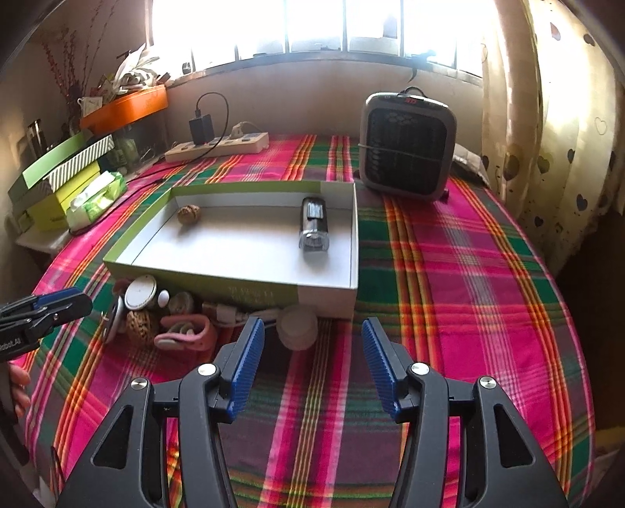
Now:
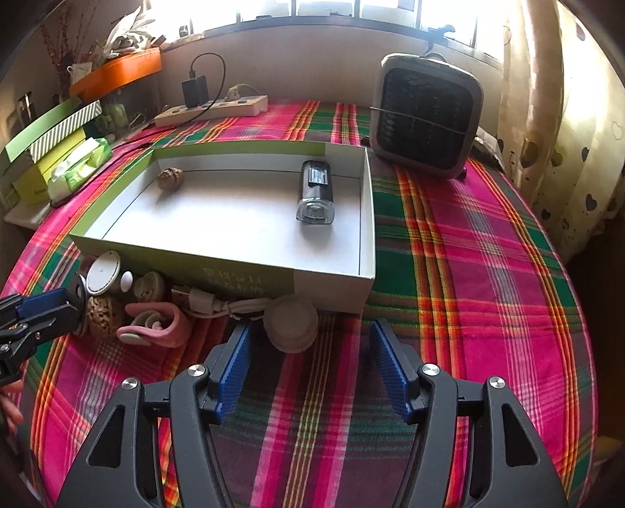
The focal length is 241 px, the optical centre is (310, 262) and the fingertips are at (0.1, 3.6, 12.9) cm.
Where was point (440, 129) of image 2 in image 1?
[419, 159]
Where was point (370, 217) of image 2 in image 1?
[356, 243]
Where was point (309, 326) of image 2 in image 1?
[310, 329]
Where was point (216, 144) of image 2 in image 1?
[226, 184]
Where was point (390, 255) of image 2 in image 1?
[376, 272]
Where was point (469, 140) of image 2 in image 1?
[446, 166]
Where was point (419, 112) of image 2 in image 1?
[400, 146]
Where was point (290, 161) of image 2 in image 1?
[292, 198]
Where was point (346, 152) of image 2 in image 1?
[338, 188]
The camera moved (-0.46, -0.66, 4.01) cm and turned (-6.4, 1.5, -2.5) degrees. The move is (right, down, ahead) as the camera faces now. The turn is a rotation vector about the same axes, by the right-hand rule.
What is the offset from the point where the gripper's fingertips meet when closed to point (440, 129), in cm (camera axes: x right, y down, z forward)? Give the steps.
Same point in image 1: (419, 159)
Lens distortion: too large to triangulate
Depth ≈ 18.8 cm
Right of the camera ≈ 12.9 cm
Down from the camera ≈ -13.3 cm
Offset = (right, down, depth) - fingertips = (12.9, -13.3, 18.8) - (0.1, 3.6, 12.9) = (12.8, -16.9, 5.9) cm
Is that point where the fingertips would close? no
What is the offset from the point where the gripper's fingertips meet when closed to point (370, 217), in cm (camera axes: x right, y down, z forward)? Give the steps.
Same point in image 1: (356, 243)
Lens distortion: small
Corrected for the turn = (356, 243) rotated by (6.4, -1.5, 2.5) degrees = (351, 218)
Disparity in x = 351 - 370 = -19 px
Pixels from centre = 351 - 310 = 41 px
Depth = (focal length · move right - pixels from centre · move ahead) / disparity = (241 · (-0.46) - 41 · 4.01) / (-19) = (-110.86 - 164.41) / (-19) = -275.27 / (-19) = 14.5 cm
Right of the camera ≈ 3.8 cm
Down from the camera ≈ -2.8 cm
Offset = (right, down, depth) - fingertips = (3.8, -2.8, 14.5) - (0.1, 3.6, 12.9) = (3.7, -6.4, 1.6) cm
Is that point where the fingertips would close? no
